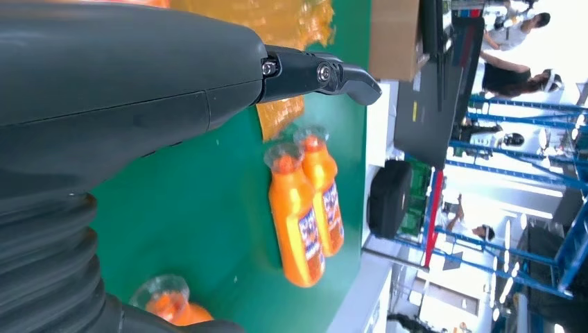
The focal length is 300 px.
Query: At what distance from the camera does the surface at (x=150, y=291) appear? I need it in inches. Format: JSON
Result: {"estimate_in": 12.6}
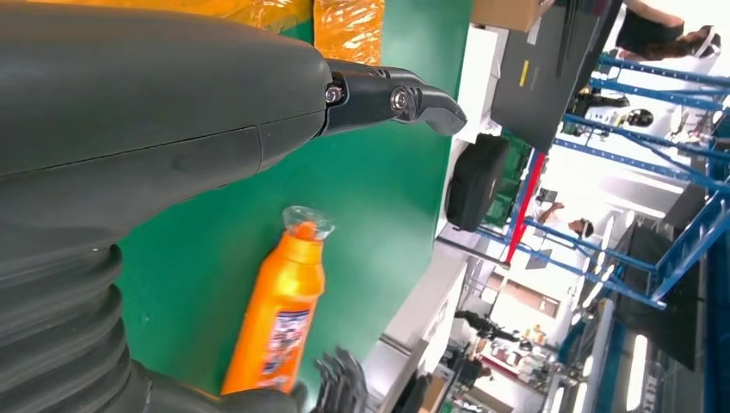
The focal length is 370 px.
Query: At what distance from the camera does the surface at (x=249, y=376) appear? I need it in inches. Format: JSON
Result: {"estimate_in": 16.7}
